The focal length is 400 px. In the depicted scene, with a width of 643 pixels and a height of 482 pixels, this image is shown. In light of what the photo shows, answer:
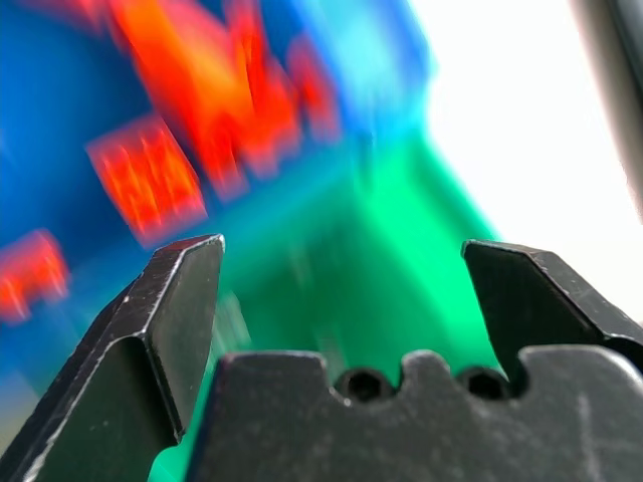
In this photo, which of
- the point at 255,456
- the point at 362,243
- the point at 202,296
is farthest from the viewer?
the point at 362,243

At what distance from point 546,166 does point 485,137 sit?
43 mm

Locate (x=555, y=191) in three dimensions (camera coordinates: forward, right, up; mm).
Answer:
(215, 130, 27)

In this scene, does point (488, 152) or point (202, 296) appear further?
point (488, 152)

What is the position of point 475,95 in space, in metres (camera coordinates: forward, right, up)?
(0.197, 0.080, 0.073)

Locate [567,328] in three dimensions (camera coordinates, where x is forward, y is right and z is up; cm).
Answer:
(6.6, 4.2, -1.5)

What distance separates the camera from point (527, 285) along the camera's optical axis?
0.253 ft

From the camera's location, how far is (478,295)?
0.101 metres

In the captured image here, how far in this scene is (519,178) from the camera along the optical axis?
0.207 m

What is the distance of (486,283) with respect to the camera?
0.096 meters

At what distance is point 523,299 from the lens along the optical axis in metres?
0.079

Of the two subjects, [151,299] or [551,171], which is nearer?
[151,299]

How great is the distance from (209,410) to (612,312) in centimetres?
6.4

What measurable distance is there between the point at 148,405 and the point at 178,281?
0.069 feet

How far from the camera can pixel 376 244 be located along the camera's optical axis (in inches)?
7.02

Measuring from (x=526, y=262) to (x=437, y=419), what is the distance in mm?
45

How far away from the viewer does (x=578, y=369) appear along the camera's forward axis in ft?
0.171

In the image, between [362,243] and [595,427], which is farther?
[362,243]

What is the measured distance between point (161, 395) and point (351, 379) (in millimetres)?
32

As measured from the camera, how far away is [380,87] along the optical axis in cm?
17.5

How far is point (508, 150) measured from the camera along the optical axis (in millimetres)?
204

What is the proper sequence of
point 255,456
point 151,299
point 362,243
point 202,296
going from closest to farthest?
1. point 255,456
2. point 151,299
3. point 202,296
4. point 362,243

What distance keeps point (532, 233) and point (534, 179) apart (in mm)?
29
